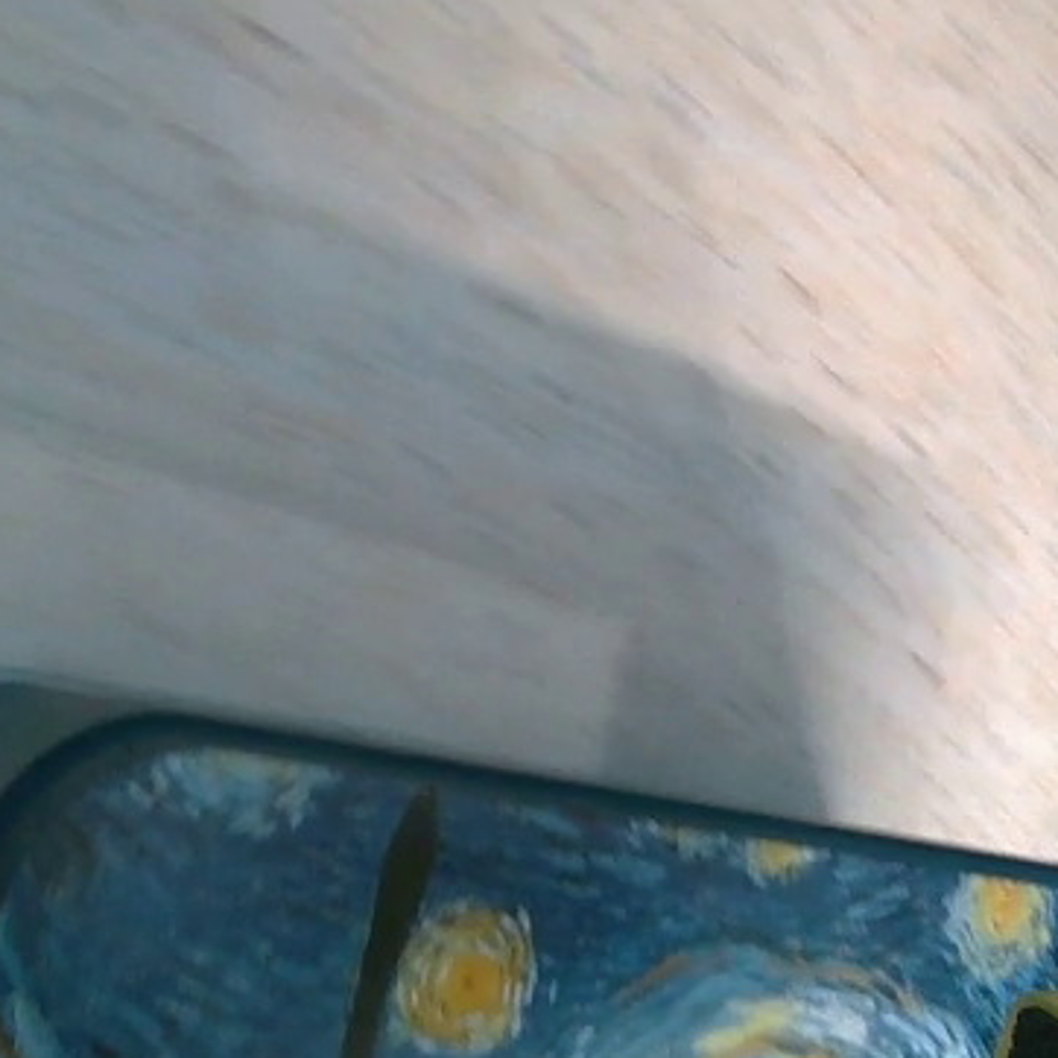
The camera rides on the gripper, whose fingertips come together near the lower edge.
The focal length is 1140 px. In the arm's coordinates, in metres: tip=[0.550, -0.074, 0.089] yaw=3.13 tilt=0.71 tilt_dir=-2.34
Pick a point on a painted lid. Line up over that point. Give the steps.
Painted lid: at (585, 1036)
Spot straight below the gripper: (403, 1032)
Offset right in the image ≈ 0.019 m
Offset up in the image ≈ -0.003 m
Image right, in the arm's axes = (cos(yaw), sin(yaw)) = (cos(3.13), sin(3.13)) = (-1.000, 0.012)
Image up, in the arm's axes = (-sin(yaw), cos(yaw)) = (-0.012, -1.000)
Move = offset right × image right + offset up × image up = 0.019 × (-1.000, 0.012) + (-0.003) × (-0.012, -1.000) = (-0.019, 0.003) m
Goal = tip + move = (0.550, -0.074) + (-0.019, 0.003) = (0.531, -0.071) m
Distance to move = √((-0.019)² + 0.003²) = 0.019 m
Lined up to begin with (within 0.02 m)? 0.019 < 0.02, so yes
